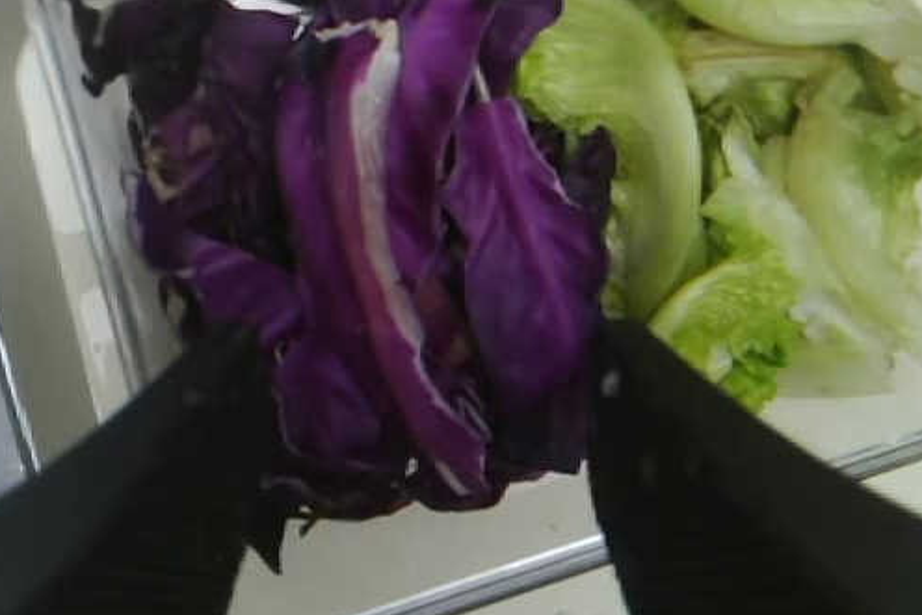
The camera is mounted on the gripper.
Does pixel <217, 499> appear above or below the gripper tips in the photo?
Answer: Below.
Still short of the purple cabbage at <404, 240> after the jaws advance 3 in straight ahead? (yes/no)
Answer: No.
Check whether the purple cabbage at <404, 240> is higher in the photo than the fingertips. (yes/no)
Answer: Yes.
